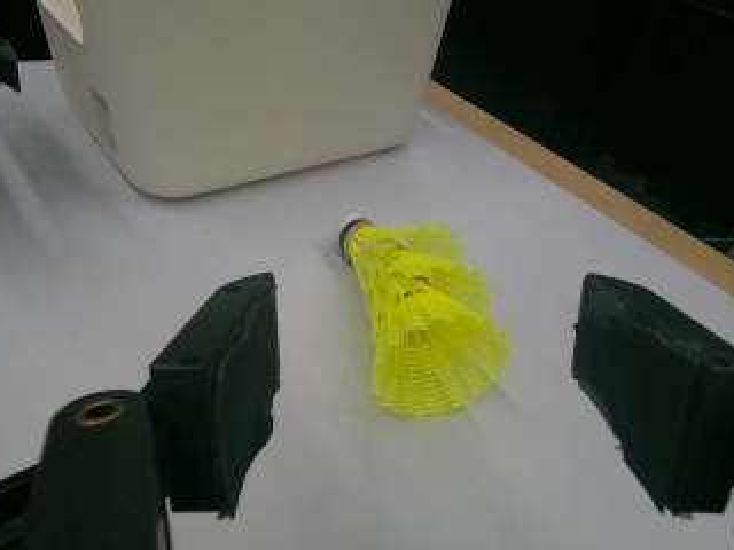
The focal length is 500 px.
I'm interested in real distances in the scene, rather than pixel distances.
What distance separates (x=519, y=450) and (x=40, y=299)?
0.246m

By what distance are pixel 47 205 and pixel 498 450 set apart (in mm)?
292

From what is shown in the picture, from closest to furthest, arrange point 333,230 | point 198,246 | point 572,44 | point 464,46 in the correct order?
point 198,246 → point 333,230 → point 572,44 → point 464,46

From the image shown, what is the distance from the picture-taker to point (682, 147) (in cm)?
149.6

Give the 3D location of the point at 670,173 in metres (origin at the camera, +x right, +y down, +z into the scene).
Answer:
(0.997, -0.335, 1.590)

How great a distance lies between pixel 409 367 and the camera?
9.61 inches

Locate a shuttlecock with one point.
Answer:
[425, 331]

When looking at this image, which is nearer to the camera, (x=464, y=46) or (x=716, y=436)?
(x=716, y=436)

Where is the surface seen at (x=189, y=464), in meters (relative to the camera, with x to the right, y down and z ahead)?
(-0.024, 0.026, 0.069)

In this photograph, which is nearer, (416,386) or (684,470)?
(684,470)

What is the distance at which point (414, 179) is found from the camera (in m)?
0.401

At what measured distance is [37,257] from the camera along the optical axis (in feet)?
0.892

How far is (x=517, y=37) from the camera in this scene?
1386mm

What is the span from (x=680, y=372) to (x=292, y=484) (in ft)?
0.561

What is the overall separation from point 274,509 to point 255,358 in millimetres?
138

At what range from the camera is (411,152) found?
435mm

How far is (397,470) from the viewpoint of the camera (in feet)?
0.709

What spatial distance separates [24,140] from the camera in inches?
13.68
